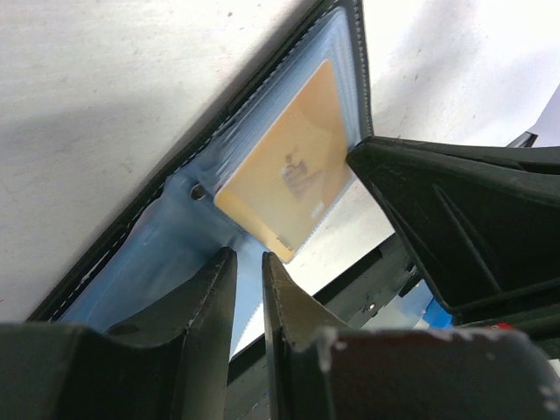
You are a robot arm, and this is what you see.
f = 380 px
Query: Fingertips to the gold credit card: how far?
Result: 29 mm
